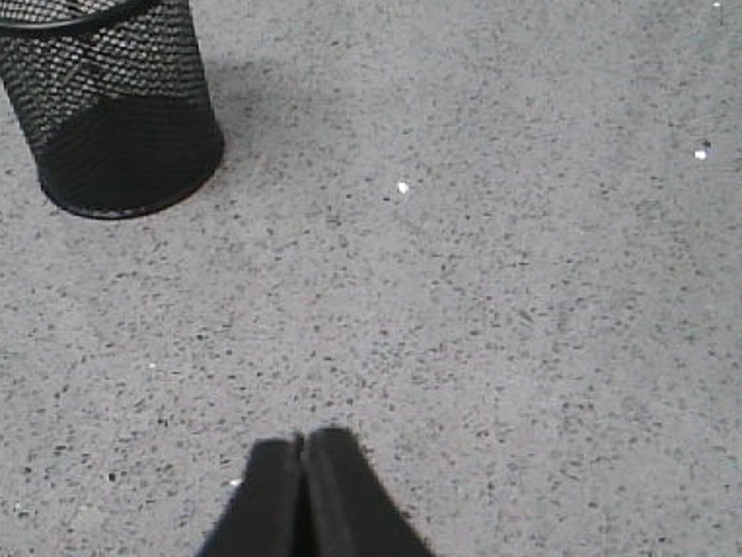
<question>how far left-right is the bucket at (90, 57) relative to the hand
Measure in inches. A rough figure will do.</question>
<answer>3 in left, approximately.</answer>
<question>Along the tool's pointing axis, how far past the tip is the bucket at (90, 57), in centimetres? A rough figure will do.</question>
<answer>About 24 cm.</answer>
